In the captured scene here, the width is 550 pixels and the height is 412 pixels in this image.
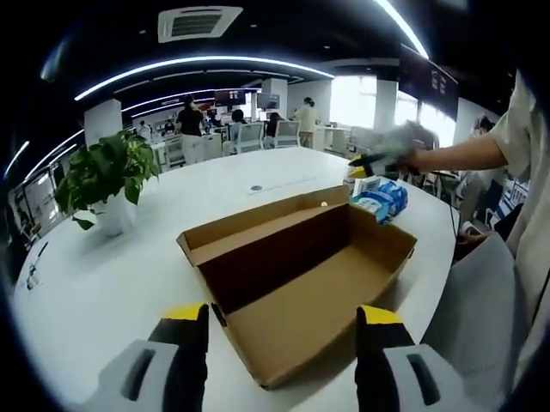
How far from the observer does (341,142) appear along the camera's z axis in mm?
4056

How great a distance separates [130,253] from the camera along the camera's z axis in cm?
31.6

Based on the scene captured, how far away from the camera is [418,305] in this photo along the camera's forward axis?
22.5 centimetres

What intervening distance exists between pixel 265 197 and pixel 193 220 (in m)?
0.22

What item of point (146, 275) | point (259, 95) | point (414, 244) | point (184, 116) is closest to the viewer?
point (414, 244)

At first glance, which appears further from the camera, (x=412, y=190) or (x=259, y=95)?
(x=259, y=95)

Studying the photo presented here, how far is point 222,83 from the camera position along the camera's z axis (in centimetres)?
448.2

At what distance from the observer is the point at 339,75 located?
3668 millimetres

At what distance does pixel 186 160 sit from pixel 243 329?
288.8cm

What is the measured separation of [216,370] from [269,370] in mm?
67

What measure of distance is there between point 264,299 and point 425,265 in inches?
13.59

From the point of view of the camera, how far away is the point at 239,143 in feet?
8.09

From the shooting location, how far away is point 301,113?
3.11 metres

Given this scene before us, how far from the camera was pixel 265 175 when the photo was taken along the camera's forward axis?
2.341ft

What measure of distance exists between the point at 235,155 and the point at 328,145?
3.91 m

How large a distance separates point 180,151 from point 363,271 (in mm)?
3114

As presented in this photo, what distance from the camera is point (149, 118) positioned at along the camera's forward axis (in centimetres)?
391.3

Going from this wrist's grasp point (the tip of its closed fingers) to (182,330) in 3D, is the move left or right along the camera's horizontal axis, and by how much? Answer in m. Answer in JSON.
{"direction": "left", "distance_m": 0.050}

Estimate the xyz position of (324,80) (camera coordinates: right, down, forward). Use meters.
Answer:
(1.225, -4.289, 4.066)

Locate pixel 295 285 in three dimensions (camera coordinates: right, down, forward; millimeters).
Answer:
(19, 99, 278)

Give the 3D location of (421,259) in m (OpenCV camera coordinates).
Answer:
(0.311, 0.082, 0.316)

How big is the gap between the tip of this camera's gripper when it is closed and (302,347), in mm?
129

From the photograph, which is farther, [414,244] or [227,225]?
[227,225]

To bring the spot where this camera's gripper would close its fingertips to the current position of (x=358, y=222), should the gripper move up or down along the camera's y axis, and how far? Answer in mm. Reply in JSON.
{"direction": "up", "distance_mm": 51}

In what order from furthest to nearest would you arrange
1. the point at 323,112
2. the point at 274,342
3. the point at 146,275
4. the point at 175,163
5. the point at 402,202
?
the point at 323,112 → the point at 175,163 → the point at 402,202 → the point at 146,275 → the point at 274,342

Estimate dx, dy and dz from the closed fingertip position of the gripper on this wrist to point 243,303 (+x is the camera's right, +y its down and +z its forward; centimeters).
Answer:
(-5.7, 6.9, 12.3)

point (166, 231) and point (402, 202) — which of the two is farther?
point (402, 202)
